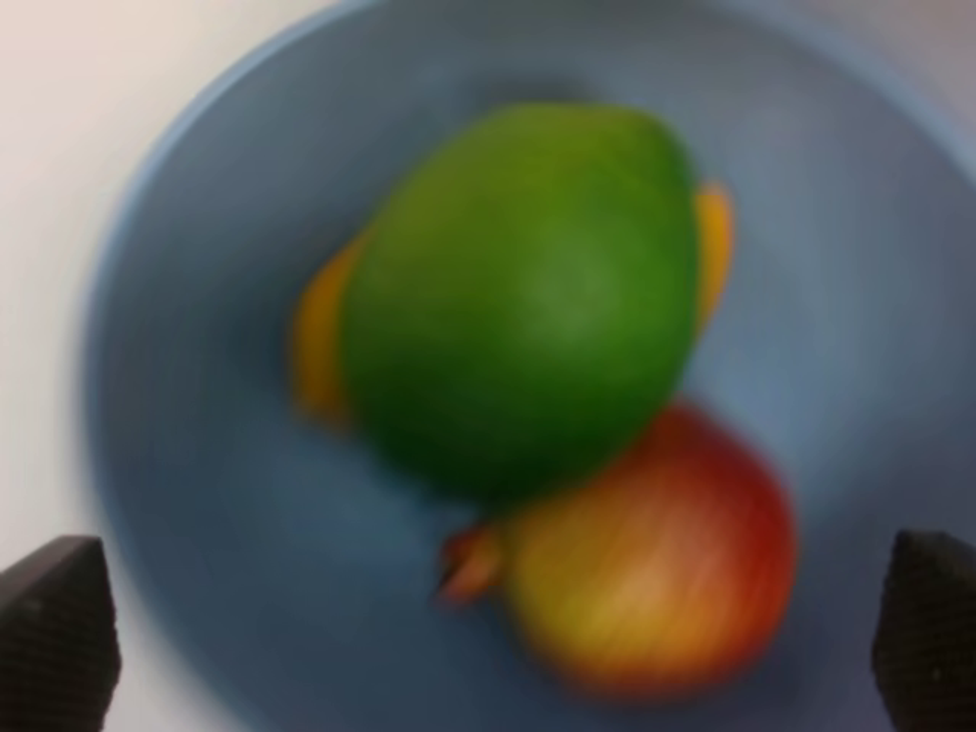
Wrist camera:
Q1. What's the approach distance from the fingertips to the pomegranate at (671, 565) (inches)? No need to be exact.
A1. 3 inches

Q2. left or right for the pomegranate at (671, 565)
A2. right

